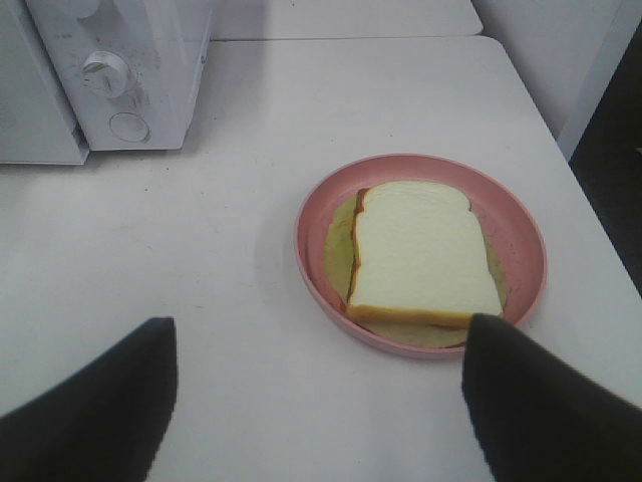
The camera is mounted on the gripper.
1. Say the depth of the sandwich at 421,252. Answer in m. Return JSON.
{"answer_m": 0.384}
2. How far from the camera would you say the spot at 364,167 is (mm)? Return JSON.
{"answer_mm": 481}
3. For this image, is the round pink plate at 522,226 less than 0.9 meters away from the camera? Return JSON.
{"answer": true}
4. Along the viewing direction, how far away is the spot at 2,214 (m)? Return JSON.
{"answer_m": 0.481}
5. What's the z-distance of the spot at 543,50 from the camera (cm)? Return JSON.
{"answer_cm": 61.8}
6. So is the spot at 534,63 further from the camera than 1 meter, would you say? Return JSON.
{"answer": false}
